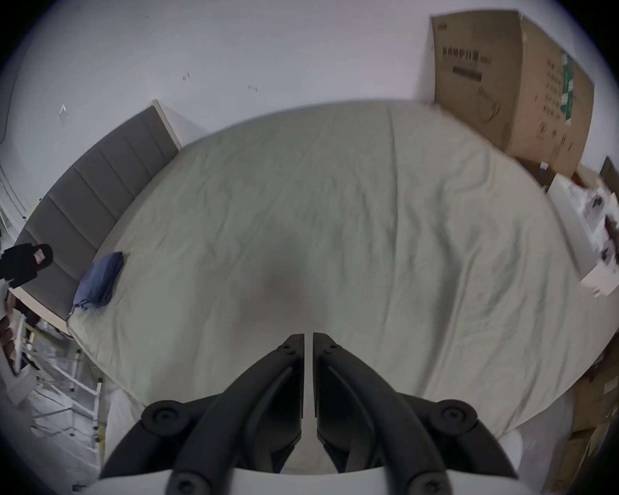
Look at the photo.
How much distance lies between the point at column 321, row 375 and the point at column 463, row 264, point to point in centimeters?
Approx. 25.1 cm.
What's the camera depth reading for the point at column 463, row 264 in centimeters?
Approx. 22.0 cm.
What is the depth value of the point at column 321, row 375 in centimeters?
Approx. 8.0 cm.
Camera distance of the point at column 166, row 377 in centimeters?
Approx. 19.4 cm.
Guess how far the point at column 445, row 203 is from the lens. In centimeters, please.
Approx. 29.0 cm.
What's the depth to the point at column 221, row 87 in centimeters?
Approx. 76.6 cm.
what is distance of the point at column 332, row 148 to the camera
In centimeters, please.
Approx. 46.9 cm.
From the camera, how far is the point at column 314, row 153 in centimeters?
Approx. 46.9 cm.
